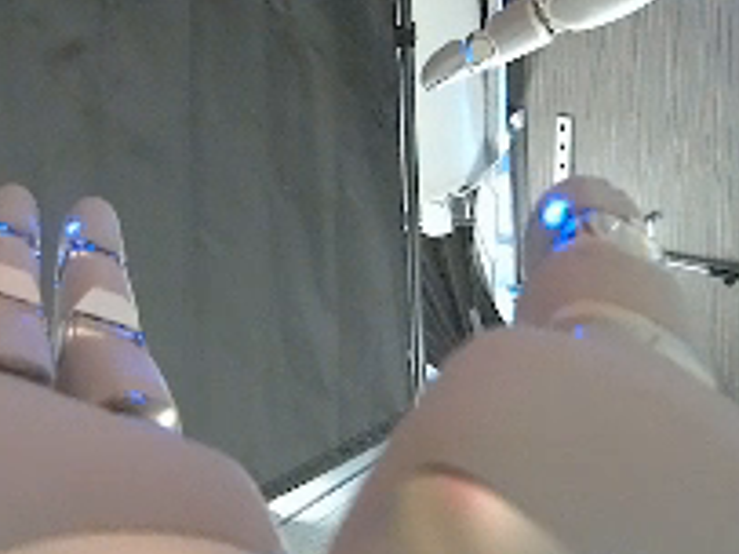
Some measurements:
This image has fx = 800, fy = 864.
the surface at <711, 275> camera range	81.0in.
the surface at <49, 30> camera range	29.3in.
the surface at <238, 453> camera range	43.0in.
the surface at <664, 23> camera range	82.8in.
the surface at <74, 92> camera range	30.9in.
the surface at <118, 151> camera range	33.1in.
